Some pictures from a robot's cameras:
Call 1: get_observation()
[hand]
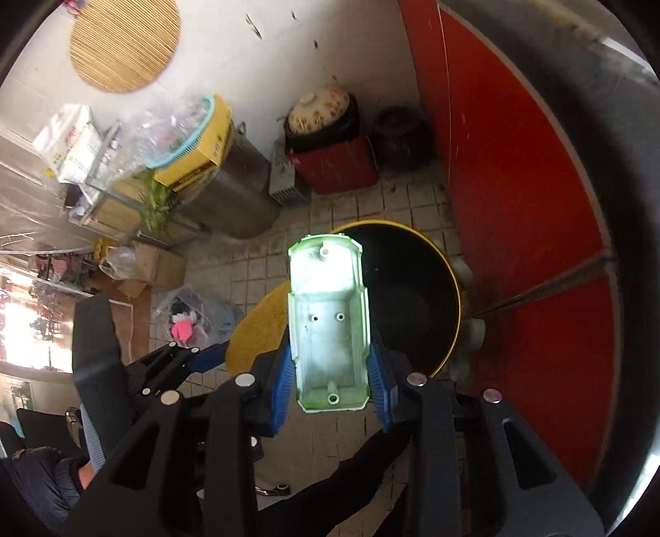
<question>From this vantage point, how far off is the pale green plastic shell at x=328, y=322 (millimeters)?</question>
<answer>110mm</answer>
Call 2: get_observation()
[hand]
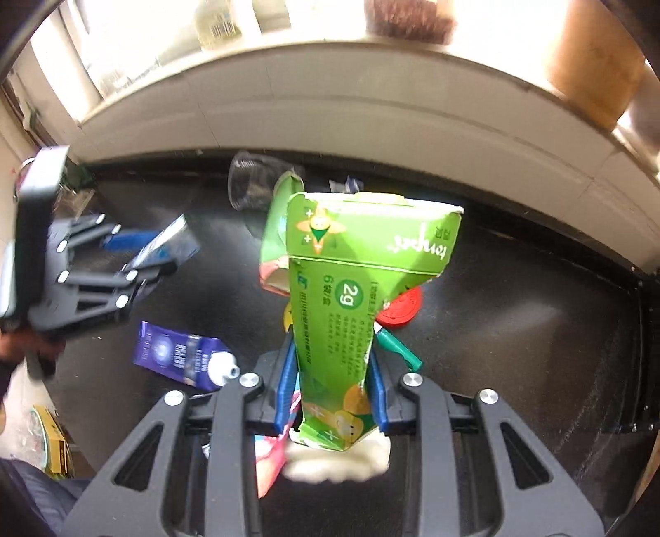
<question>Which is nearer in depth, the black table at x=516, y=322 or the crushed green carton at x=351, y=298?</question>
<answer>The crushed green carton</answer>
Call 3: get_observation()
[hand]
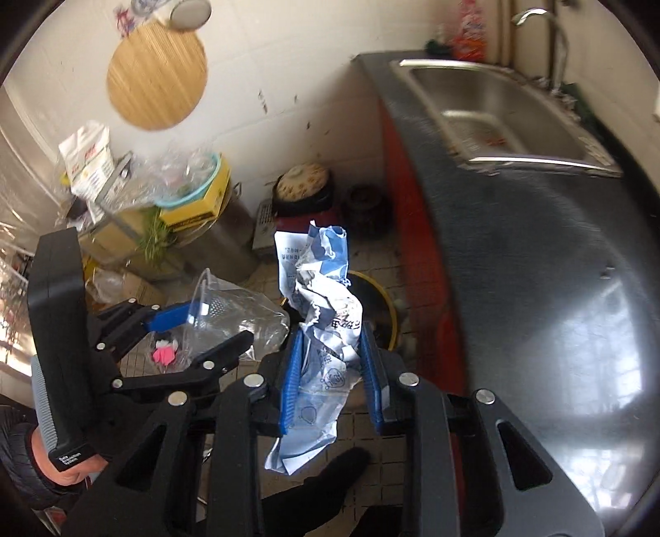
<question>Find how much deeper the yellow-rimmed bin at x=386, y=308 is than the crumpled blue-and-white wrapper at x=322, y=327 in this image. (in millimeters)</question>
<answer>400mm</answer>
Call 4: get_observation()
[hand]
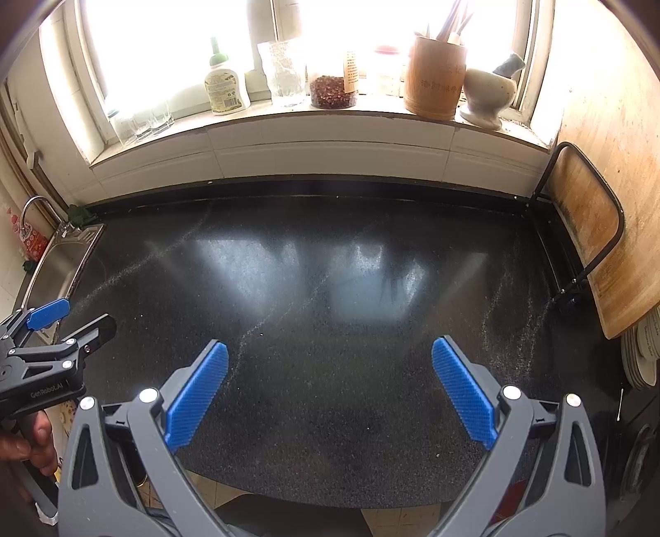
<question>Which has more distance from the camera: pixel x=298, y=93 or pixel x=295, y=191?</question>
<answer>Pixel x=295, y=191</answer>
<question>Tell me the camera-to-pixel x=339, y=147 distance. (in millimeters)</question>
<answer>397mm</answer>
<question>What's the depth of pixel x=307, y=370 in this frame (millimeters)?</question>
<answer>305mm</answer>
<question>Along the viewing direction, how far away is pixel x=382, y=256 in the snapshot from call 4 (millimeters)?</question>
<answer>391mm</answer>
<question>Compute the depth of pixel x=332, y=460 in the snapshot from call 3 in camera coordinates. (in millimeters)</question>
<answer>724mm</answer>
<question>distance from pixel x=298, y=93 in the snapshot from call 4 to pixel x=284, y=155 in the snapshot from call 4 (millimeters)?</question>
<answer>117mm</answer>
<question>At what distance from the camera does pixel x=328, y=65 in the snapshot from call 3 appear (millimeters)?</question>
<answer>675mm</answer>
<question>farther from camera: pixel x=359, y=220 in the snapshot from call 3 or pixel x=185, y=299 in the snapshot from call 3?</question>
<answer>Pixel x=185, y=299 in the snapshot from call 3</answer>
